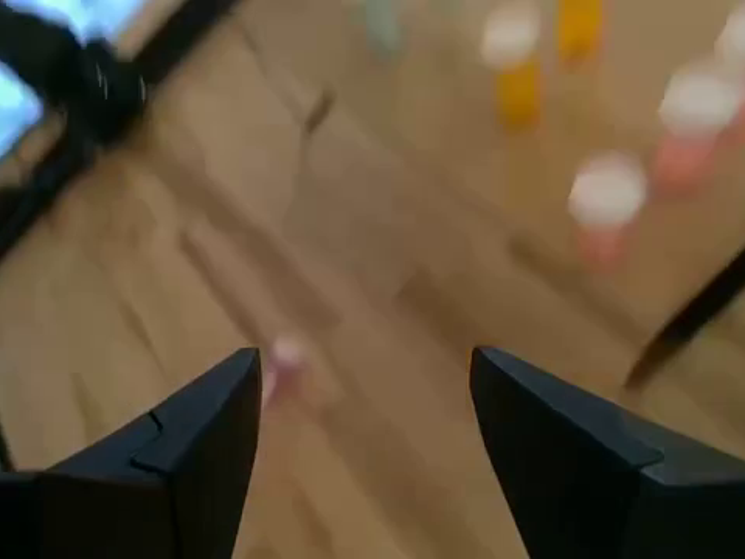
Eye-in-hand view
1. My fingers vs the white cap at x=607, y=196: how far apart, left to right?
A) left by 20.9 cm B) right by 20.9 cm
B
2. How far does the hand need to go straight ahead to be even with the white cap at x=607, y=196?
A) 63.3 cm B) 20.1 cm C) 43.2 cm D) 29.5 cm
D
